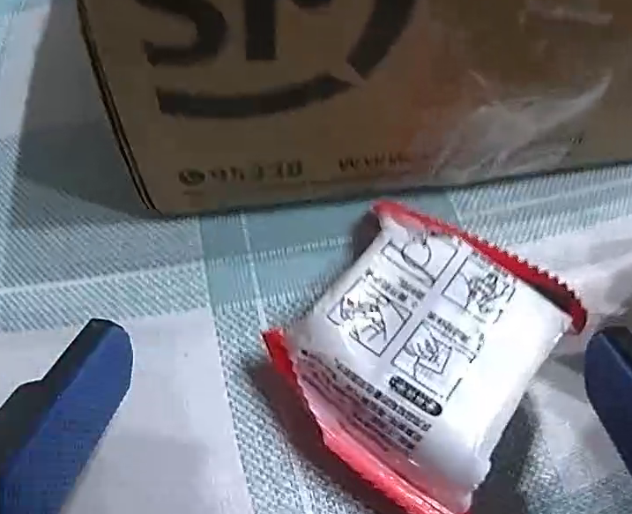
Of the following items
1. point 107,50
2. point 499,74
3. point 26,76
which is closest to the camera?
point 107,50

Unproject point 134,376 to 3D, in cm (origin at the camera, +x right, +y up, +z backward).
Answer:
(-4.6, -3.1, -13.2)

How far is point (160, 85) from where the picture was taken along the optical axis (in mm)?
104

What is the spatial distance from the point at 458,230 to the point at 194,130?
0.239 feet

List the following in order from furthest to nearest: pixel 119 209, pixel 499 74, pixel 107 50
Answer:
pixel 119 209 > pixel 499 74 > pixel 107 50

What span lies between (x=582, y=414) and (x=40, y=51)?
227mm

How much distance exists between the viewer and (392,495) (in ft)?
0.35

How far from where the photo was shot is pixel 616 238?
156 millimetres

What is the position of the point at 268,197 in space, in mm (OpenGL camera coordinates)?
(-13, 16, -149)

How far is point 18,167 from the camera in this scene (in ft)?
0.53

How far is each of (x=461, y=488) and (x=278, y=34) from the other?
99mm

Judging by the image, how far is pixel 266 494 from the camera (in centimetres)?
12.0

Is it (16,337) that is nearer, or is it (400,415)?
(400,415)

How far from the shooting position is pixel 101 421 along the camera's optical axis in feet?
0.33

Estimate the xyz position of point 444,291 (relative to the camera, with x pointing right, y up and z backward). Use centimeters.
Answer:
(2.9, -0.8, -12.0)

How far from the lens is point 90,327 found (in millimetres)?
107

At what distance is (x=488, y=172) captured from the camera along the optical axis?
154 millimetres

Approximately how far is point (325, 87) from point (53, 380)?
0.265ft

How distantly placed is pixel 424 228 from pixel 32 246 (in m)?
0.11

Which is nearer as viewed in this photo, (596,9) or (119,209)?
(596,9)

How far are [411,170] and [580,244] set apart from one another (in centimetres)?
6.0

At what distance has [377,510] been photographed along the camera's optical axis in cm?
11.9

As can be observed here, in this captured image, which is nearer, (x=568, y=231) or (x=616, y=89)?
(x=616, y=89)
